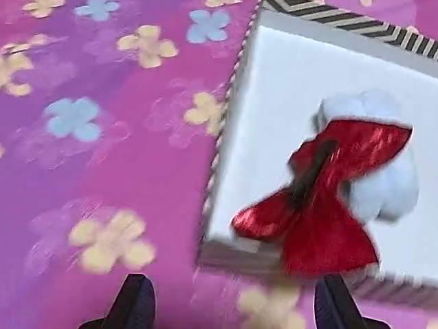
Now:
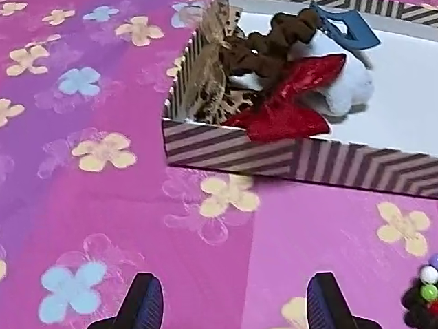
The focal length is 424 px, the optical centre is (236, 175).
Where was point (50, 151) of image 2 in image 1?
[41, 230]
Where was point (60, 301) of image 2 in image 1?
out of view
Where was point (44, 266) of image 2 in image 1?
out of view
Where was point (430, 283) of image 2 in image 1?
out of view
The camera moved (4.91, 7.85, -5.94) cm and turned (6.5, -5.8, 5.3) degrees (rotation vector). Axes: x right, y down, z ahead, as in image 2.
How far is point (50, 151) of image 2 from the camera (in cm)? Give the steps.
Same point in image 1: (41, 230)
Lens distortion: too large to triangulate
Depth by eye ≈ 27.2 cm
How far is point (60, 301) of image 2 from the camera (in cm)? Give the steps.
Same point in image 1: out of view, so can't triangulate
Depth by eye ≈ 19.9 cm
